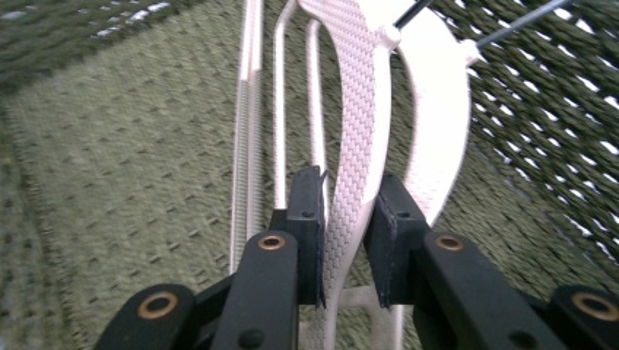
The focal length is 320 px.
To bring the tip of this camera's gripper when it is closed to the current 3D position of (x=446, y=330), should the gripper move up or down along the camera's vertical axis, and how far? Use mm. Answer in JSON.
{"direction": "down", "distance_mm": 23}

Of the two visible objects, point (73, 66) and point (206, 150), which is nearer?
point (206, 150)

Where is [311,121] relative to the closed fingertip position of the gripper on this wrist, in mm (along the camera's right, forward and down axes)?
(-8, 93, -42)

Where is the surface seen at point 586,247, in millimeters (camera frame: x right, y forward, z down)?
(151, 172, 39)

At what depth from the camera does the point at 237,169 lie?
0.655 feet

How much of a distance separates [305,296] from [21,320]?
15.2 centimetres

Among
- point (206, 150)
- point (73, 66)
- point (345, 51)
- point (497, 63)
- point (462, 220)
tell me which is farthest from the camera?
point (73, 66)

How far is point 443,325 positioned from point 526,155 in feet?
0.499

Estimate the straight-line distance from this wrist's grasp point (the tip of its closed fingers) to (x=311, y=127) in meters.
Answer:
0.100

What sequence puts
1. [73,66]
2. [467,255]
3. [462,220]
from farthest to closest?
1. [73,66]
2. [462,220]
3. [467,255]

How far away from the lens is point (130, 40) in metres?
0.250

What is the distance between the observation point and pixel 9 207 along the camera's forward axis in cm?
17.4

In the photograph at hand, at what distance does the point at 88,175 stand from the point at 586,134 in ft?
0.910

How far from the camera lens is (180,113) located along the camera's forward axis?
22.1cm

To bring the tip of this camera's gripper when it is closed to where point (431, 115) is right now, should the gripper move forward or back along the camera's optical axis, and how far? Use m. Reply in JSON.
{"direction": "back", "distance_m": 0.023}

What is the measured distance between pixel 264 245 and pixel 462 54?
76mm

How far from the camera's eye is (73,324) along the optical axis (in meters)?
0.170

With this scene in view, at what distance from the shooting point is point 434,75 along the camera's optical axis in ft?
0.296

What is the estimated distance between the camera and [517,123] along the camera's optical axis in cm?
16.8

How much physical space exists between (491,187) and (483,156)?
0.020 meters

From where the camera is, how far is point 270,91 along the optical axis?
0.733 ft

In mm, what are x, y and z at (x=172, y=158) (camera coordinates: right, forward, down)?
(-90, 208, -11)

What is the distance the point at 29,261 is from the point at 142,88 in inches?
5.12

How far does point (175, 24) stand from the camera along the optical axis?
0.255 meters

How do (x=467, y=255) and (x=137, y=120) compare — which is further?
(x=137, y=120)

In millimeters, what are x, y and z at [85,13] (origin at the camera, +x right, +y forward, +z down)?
(-163, 229, -118)
